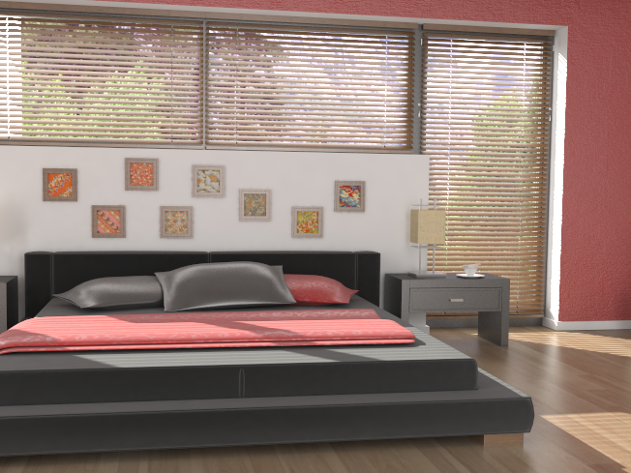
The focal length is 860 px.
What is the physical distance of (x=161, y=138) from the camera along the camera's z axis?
18.6 ft

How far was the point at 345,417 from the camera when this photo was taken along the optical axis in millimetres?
3094

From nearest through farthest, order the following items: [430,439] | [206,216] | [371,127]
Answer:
[430,439]
[206,216]
[371,127]

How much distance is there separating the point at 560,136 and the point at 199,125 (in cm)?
249

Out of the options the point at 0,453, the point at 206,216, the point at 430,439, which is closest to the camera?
the point at 0,453

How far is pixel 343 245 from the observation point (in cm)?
557

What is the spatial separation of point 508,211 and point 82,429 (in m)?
3.95

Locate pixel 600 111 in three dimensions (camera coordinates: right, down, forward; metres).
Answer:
(1.98, -0.87, 5.95)

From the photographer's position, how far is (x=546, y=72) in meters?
6.03

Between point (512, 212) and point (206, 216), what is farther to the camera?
point (512, 212)

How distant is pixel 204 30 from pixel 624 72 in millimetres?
2899

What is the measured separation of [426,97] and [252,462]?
3.52 metres

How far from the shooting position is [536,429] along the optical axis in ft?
11.3

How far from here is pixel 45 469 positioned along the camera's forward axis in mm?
2916

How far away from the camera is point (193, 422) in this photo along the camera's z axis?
3.00 meters

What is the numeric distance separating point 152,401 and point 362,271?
8.21 ft

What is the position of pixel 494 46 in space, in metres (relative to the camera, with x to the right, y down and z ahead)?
(1.24, -1.32, 5.98)

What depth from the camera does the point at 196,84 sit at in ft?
18.4

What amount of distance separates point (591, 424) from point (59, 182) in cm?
337

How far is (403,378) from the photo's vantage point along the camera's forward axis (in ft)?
10.8

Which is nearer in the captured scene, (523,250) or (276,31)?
(276,31)

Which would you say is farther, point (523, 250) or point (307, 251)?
point (523, 250)

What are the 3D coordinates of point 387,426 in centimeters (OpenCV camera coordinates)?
(26, 69, 312)
